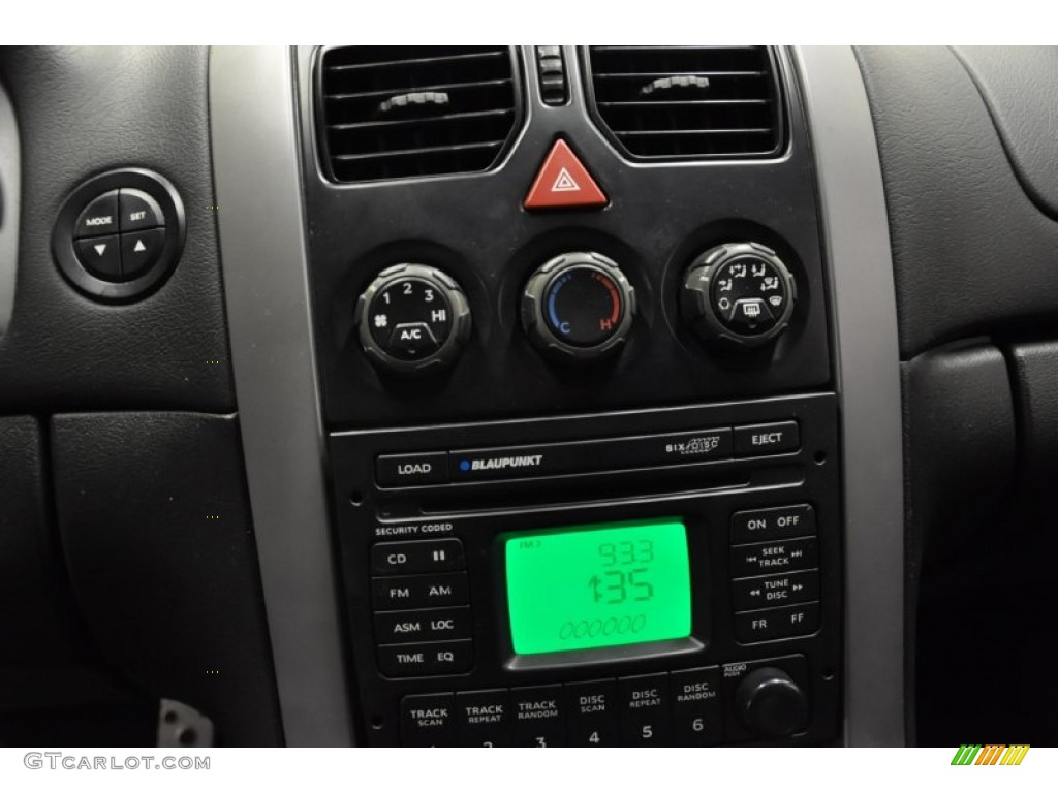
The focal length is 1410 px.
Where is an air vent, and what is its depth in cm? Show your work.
Location: (415, 110)
Endpoints: (322, 119), (518, 101)
Apparent size = sqrt((518 - 322)^2 + (119 - 101)^2) = 197 px
Real size: about 7.3 cm
Depth = focal length * real size / apparent size = 1410 * 7.3 / 197 = 52.2 cm
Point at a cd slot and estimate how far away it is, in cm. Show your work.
Location: (584, 490)
Endpoints: (378, 507), (803, 472)
Apparent size = sqrt((803 - 378)^2 + (507 - 472)^2) = 426 px
Real size: about 16.0 cm
Depth = focal length * real size / apparent size = 1410 * 16.0 / 426 = 53.0 cm
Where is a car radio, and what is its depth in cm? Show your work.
Location: (597, 576)
Endpoints: (347, 584), (838, 568)
Apparent size = sqrt((838 - 347)^2 + (584 - 568)^2) = 491 px
Real size: about 18.6 cm
Depth = focal length * real size / apparent size = 1410 * 18.6 / 491 = 53.4 cm
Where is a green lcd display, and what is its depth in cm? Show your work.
Location: (599, 585)
Endpoints: (508, 599), (690, 575)
Apparent size = sqrt((690 - 508)^2 + (599 - 575)^2) = 184 px
Real size: about 6.9 cm
Depth = focal length * real size / apparent size = 1410 * 6.9 / 184 = 52.9 cm
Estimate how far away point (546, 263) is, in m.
0.52
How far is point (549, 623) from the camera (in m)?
0.54
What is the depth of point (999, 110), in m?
0.57
